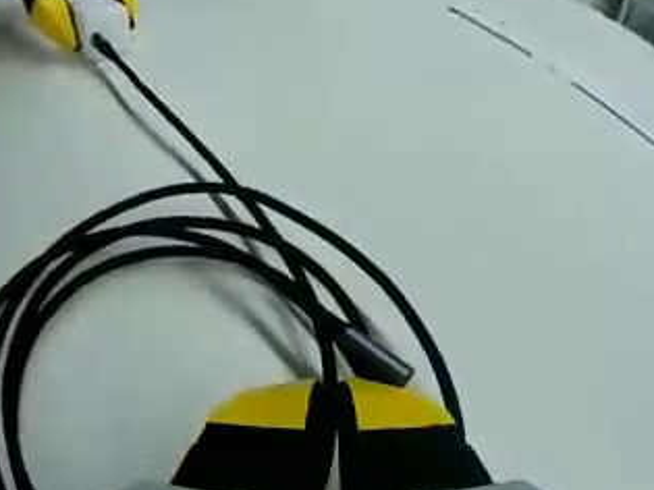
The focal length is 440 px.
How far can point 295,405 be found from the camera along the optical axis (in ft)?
0.326

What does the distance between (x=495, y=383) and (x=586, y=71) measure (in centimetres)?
44.1

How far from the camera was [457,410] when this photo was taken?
0.466 feet

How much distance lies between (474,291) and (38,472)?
18.6cm

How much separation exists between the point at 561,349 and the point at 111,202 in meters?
0.213

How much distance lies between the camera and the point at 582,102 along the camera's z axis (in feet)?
1.161

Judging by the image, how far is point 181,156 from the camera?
21.0 centimetres

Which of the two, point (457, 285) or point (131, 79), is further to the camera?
point (131, 79)

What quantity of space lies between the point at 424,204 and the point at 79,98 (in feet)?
0.699

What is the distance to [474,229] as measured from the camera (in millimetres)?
213

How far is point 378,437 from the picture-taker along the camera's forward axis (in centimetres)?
8.5

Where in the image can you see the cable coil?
(38, 310)

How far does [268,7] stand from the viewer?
1.181ft

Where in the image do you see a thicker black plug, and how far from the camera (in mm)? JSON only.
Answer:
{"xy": [374, 356], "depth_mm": 146}

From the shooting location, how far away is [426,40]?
36.9 cm

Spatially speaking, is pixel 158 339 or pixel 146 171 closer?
pixel 158 339

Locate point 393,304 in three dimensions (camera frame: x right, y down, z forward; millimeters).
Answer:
(27, 24, 176)

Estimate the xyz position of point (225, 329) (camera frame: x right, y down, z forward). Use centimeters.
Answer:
(-3.7, 3.1, 15.6)

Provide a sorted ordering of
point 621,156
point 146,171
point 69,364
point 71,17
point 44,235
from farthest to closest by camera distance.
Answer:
1. point 621,156
2. point 71,17
3. point 146,171
4. point 44,235
5. point 69,364
